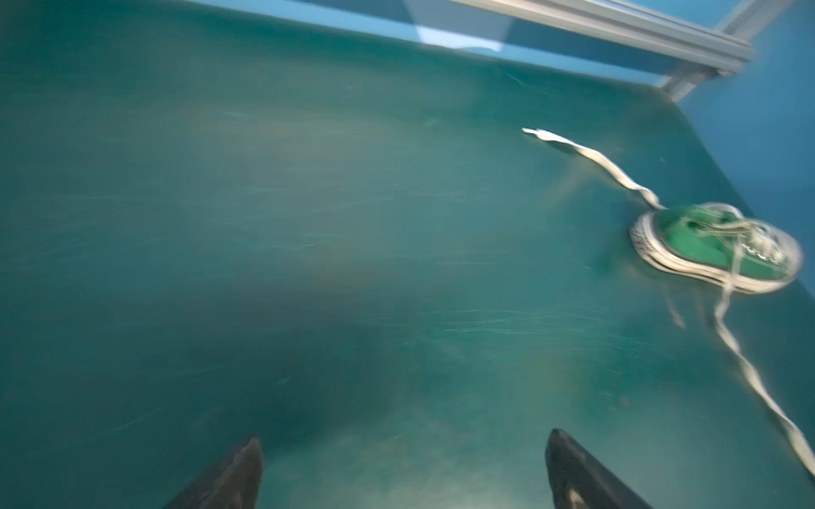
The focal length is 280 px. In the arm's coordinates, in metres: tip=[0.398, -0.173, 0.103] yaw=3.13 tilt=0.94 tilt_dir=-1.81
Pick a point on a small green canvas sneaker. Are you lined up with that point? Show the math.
Small green canvas sneaker: pixel (689, 241)
Where the gripper would land if lowered vertically: (354, 430)
Error right in the image ≈ 0.339 m
Error up in the image ≈ 0.162 m
Image right, in the arm's axes = (cos(yaw), sin(yaw)) = (cos(3.13), sin(3.13)) = (-1.000, 0.012)
Image up, in the arm's axes = (-sin(yaw), cos(yaw)) = (-0.012, -1.000)
Move = error right × image right + error up × image up = 0.339 × (-1.000, 0.012) + 0.162 × (-0.012, -1.000) = (-0.341, -0.158) m
New position = tip + move = (0.398, -0.173) + (-0.341, -0.158) = (0.057, -0.331) m
Distance to move = √((-0.341)² + (-0.158)²) = 0.376 m
Lined up (within 0.02 m)? 0.376 ≥ 0.02, so no
